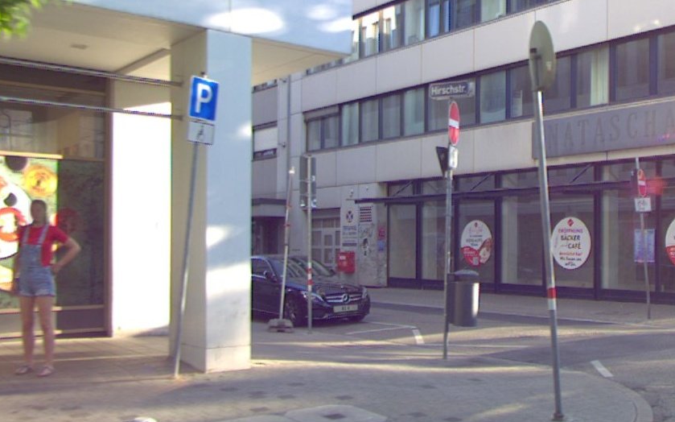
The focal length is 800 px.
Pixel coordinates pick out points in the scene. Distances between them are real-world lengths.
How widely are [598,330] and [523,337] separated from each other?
156 centimetres

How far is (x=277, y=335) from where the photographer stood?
13078 millimetres

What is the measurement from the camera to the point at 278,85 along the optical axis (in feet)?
113

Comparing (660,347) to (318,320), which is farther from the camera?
(318,320)

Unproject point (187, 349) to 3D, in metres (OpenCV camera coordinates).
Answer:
(-1.75, 1.57, 9.60)

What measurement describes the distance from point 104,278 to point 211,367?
12.3 feet

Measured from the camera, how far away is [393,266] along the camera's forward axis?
28.8 metres

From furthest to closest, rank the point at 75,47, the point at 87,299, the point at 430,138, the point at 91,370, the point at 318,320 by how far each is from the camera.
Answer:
the point at 430,138, the point at 318,320, the point at 87,299, the point at 75,47, the point at 91,370

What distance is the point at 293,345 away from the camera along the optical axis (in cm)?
1171

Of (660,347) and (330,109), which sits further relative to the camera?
(330,109)

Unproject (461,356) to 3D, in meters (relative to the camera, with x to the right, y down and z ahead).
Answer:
(1.77, 1.98, 11.14)

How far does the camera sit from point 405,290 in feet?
84.7

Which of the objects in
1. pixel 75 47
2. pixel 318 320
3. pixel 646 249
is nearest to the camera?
pixel 75 47

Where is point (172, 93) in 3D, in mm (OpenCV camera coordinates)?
(-2000, -1376, 10070)

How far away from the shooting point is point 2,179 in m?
11.6

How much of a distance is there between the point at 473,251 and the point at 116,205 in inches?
587

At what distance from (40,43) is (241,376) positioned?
5168mm

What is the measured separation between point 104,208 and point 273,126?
23053 millimetres

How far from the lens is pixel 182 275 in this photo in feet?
32.0

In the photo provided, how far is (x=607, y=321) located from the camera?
52.4 feet

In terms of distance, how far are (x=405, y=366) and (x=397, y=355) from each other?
1221 mm

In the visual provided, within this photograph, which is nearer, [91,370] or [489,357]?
[91,370]

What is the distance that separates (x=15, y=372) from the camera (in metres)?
8.64
